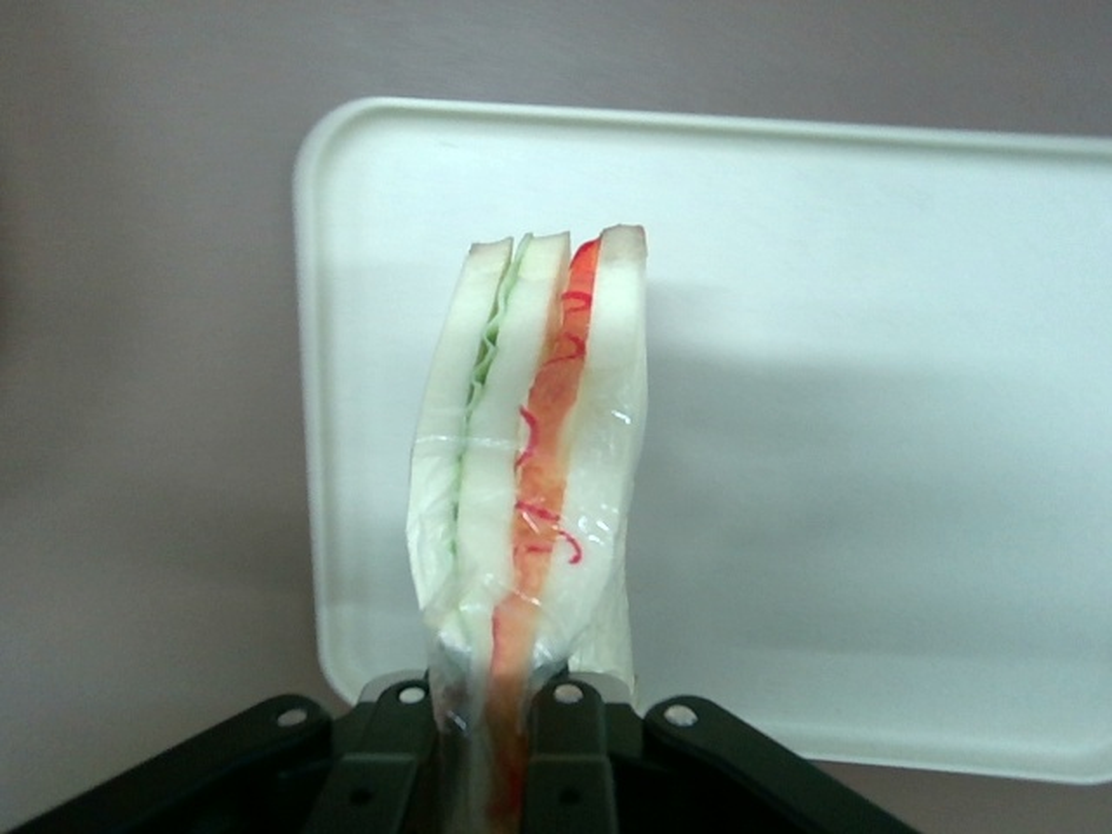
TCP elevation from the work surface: 5.0 inches
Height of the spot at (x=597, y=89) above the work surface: 0.0 inches
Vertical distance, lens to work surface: 10.6 inches
